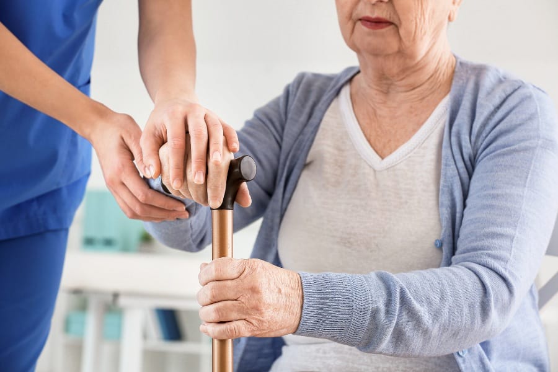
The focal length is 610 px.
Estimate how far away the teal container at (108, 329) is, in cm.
308.8
